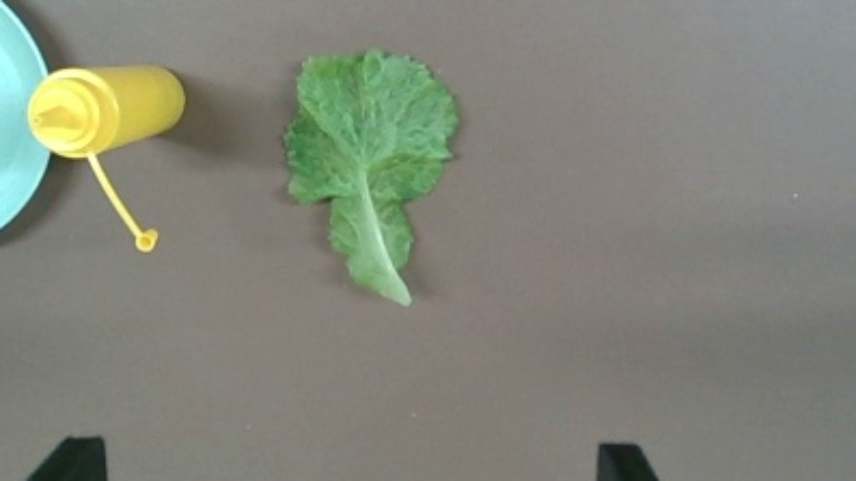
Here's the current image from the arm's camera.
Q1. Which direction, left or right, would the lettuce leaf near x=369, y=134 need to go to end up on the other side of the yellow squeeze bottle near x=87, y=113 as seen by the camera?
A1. Left.

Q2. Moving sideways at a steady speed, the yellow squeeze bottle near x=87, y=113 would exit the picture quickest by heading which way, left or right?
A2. Left.

